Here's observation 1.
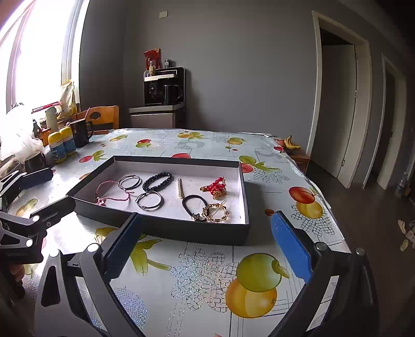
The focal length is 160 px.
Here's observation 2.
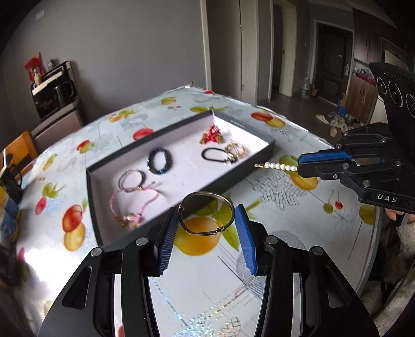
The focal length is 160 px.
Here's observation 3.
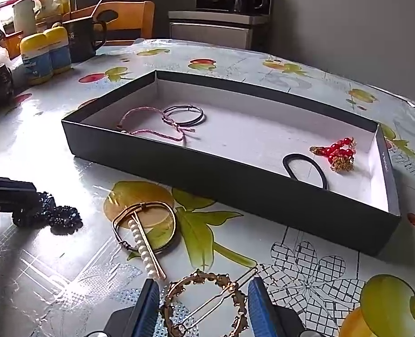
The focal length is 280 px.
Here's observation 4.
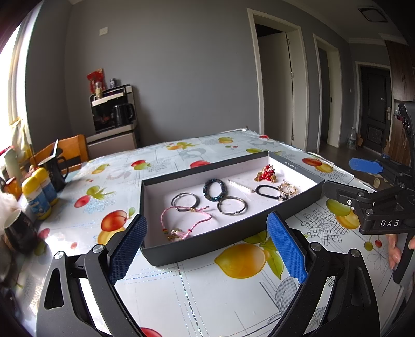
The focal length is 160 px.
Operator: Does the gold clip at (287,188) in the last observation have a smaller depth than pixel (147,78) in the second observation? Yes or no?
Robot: Yes.
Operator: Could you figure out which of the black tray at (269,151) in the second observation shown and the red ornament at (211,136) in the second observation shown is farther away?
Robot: red ornament
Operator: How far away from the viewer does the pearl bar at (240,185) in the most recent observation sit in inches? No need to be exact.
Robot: 12
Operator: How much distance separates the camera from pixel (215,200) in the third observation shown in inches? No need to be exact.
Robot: 8
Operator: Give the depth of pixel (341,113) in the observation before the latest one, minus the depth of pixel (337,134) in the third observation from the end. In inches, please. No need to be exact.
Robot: -54
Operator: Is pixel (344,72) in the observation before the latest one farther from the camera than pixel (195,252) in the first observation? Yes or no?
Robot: Yes.
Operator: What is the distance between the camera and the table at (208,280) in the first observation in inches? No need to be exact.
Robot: 6
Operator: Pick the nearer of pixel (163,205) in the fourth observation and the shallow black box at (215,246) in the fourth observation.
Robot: shallow black box at (215,246) in the fourth observation
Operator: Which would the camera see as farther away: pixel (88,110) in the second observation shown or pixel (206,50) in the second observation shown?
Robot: pixel (206,50) in the second observation shown
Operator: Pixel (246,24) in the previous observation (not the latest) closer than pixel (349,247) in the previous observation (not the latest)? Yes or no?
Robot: No.
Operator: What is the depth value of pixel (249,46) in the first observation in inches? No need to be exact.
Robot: 42
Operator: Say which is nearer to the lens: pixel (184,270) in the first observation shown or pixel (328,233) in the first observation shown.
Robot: pixel (184,270) in the first observation shown
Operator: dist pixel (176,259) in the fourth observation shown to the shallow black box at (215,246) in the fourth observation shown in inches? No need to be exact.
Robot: 2
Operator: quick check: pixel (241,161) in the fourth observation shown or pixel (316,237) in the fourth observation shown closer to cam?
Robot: pixel (316,237) in the fourth observation shown
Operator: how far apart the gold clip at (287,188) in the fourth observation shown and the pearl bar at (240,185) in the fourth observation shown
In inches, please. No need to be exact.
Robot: 4
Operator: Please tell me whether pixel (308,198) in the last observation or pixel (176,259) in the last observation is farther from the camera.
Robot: pixel (308,198) in the last observation
